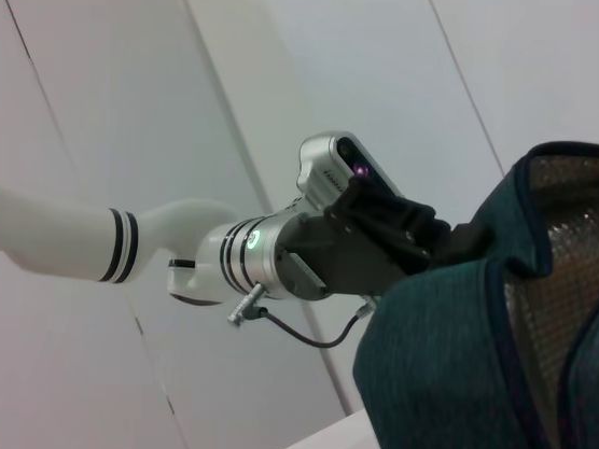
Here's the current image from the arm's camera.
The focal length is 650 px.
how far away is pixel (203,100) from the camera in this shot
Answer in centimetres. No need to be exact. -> around 159 cm
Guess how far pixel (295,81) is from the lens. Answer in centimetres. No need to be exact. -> around 116 cm
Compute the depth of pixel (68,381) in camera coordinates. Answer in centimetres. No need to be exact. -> around 146 cm
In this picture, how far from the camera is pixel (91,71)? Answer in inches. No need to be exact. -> around 61 in
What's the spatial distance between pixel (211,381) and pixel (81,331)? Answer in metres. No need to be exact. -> around 0.32 m
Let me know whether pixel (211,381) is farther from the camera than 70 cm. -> yes
